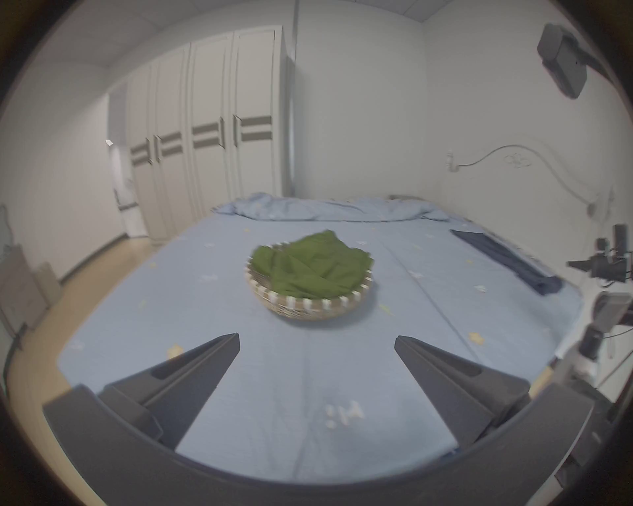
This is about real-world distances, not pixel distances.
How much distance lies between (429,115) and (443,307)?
7.339ft

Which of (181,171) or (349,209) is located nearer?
(349,209)

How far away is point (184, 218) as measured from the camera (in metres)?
1.387

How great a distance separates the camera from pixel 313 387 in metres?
0.214

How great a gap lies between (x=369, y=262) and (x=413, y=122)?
7.024ft

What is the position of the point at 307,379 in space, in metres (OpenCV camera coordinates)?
(-0.014, 0.195, 0.226)

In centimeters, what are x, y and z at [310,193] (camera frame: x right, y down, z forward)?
(-7.3, -67.8, 188.7)

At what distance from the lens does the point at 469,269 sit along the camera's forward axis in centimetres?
49.8

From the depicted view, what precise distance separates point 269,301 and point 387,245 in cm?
53.8

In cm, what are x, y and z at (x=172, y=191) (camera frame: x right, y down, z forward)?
(-135.3, -57.4, 124.2)

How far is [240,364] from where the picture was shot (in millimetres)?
238

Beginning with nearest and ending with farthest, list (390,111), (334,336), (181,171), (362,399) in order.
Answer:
(362,399)
(334,336)
(181,171)
(390,111)

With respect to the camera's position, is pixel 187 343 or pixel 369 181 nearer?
pixel 187 343

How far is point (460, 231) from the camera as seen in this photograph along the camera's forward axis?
0.872 meters

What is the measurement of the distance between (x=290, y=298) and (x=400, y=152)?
2131 mm

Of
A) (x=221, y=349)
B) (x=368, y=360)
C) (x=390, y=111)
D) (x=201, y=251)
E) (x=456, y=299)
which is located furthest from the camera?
(x=390, y=111)

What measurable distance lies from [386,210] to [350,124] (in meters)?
1.229

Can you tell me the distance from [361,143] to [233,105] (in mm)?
1314

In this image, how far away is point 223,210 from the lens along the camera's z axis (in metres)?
1.054

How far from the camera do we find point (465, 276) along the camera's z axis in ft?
1.502

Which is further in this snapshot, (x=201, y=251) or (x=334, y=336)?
(x=201, y=251)

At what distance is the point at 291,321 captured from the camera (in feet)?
1.082

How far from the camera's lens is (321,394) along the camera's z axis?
0.204 m
